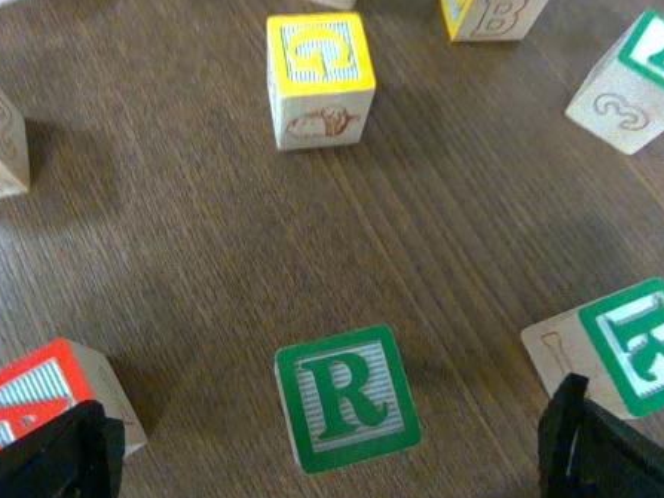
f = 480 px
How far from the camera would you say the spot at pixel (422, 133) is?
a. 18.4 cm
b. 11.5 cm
a
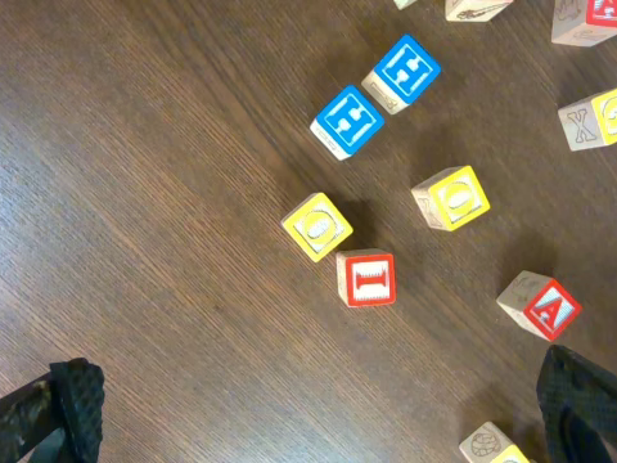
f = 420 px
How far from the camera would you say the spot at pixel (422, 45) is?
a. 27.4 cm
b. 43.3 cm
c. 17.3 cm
a
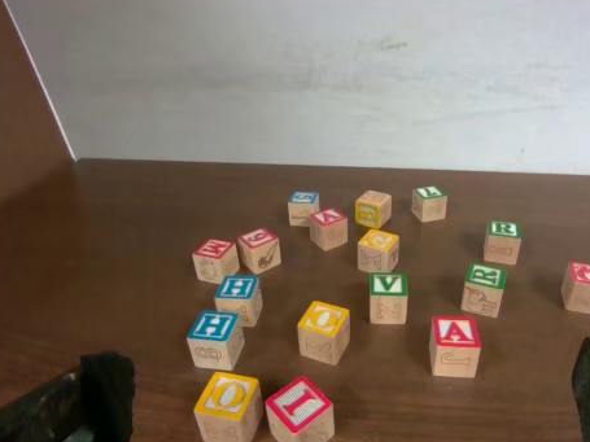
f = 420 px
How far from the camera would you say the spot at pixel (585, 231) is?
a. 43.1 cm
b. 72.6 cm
a
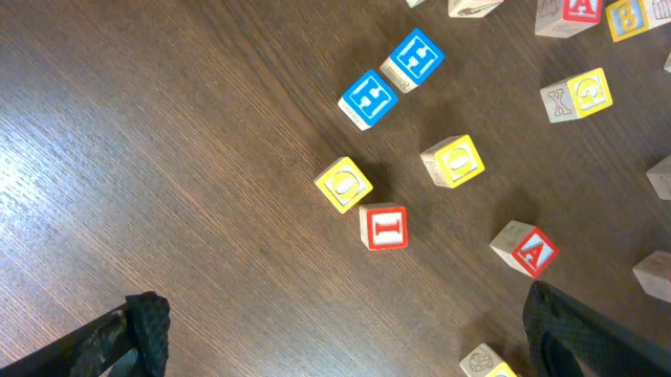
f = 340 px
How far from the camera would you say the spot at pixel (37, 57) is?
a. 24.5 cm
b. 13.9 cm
a
